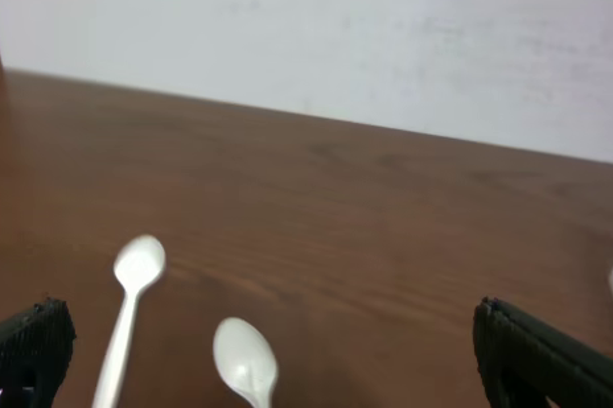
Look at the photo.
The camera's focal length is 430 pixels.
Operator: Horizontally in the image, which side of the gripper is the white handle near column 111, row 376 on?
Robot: left
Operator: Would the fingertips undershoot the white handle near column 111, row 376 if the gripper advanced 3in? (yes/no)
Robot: yes
